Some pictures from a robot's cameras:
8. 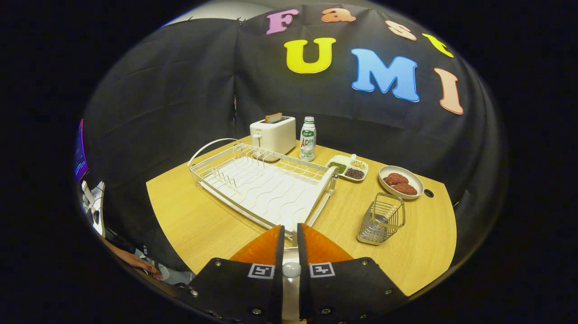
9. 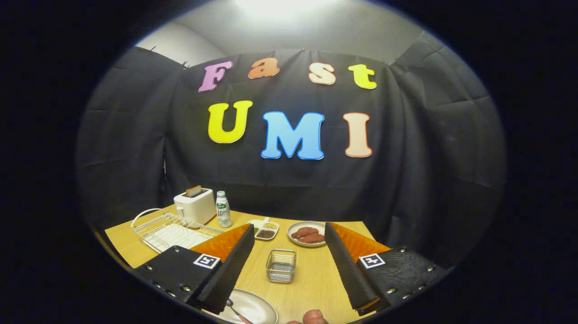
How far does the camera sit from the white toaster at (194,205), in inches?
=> Estimated at 20 in.
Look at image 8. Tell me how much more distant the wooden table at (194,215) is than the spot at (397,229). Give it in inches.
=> 4 in behind.
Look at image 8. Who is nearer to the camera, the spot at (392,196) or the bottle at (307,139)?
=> The spot at (392,196), it seems.
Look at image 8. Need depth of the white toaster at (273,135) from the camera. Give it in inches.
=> Roughly 21 in from the viewpoint.
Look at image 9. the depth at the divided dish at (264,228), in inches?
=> 23 in or so.
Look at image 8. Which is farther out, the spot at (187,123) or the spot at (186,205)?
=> The spot at (187,123) is farther.
